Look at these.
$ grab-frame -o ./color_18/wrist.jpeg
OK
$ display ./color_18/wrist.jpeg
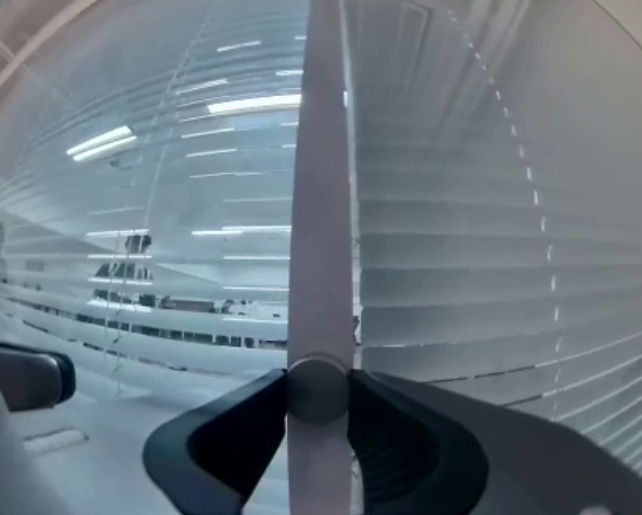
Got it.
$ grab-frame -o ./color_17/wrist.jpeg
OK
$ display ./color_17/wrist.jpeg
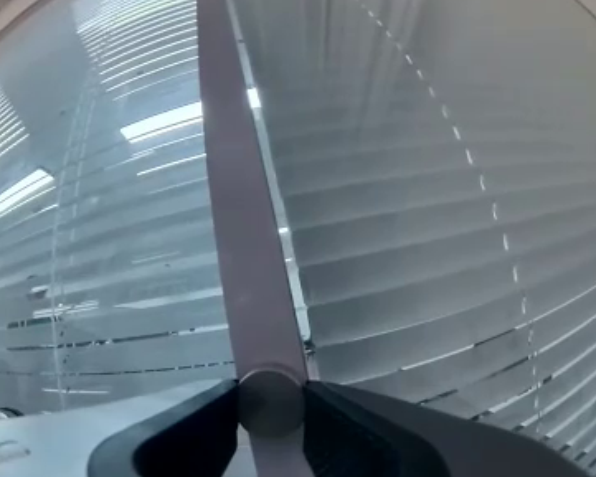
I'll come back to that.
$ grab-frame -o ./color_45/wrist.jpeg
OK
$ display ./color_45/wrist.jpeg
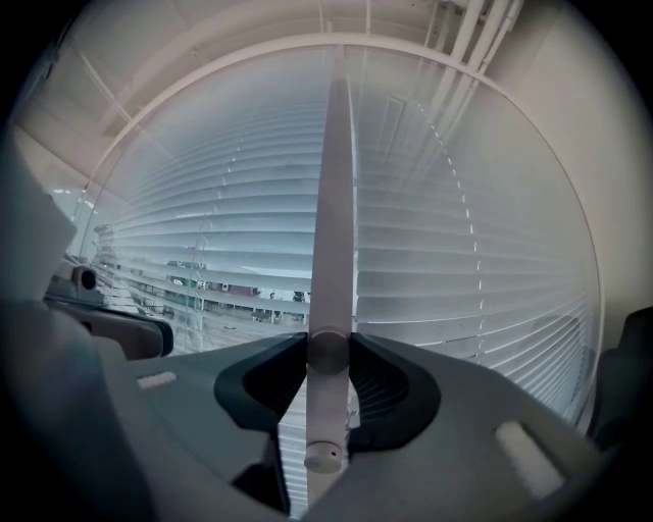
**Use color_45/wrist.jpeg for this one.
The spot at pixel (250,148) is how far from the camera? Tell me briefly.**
Estimated at 19.9 cm.

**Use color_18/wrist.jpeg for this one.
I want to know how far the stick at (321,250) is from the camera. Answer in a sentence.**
The stick at (321,250) sits about 11.3 cm away.

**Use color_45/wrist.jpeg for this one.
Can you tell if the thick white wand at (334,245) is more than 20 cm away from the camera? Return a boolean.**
false

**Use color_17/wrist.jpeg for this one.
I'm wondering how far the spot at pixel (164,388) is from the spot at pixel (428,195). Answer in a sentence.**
They're about 21.8 cm apart.

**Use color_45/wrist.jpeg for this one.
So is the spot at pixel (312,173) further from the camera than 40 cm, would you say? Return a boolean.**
false

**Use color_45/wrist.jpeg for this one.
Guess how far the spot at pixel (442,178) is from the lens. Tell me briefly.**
Depth: 17.0 cm.

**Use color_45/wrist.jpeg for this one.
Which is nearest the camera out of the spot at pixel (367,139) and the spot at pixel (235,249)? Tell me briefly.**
The spot at pixel (235,249).

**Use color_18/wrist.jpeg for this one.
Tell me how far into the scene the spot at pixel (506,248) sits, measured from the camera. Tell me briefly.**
14.4 cm or so.

